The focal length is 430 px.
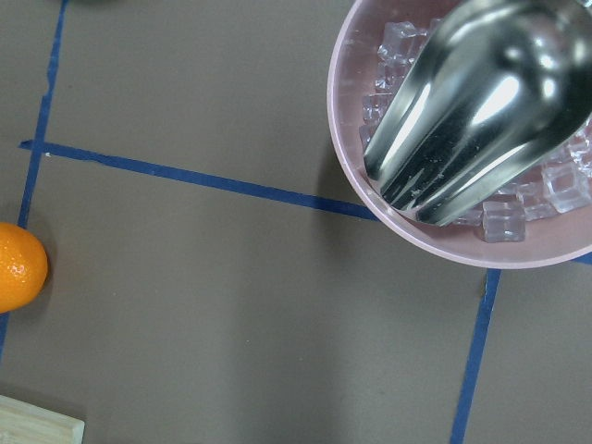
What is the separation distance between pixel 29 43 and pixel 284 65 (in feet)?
0.781

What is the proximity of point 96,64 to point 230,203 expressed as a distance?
17.5 cm

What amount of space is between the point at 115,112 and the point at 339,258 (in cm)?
23.4

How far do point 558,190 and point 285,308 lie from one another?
0.218 m

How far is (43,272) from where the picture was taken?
367mm

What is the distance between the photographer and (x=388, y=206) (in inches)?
10.81

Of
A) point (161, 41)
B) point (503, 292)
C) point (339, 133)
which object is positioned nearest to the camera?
point (339, 133)

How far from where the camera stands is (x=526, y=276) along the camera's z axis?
33.1cm

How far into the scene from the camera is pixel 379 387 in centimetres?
34.7

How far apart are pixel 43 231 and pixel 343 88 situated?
0.976 ft

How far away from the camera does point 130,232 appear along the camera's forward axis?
14.78 inches

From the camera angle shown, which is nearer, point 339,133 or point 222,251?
point 339,133

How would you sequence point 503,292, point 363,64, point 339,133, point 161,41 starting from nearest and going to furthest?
point 339,133 → point 363,64 → point 503,292 → point 161,41

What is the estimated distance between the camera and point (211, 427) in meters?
0.366

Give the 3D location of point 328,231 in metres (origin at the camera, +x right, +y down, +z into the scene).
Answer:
(0.026, 0.009, 0.352)

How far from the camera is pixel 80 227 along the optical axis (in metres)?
0.382

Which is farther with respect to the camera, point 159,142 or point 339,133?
point 159,142

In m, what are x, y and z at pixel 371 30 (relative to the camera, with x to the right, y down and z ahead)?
(0.050, -0.128, 0.288)

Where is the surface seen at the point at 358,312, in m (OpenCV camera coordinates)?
(0.050, 0.075, 0.349)

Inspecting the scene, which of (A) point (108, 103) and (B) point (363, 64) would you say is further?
(A) point (108, 103)

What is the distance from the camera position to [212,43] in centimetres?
36.4

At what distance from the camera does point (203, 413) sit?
1.205ft

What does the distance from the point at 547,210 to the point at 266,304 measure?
22.0cm
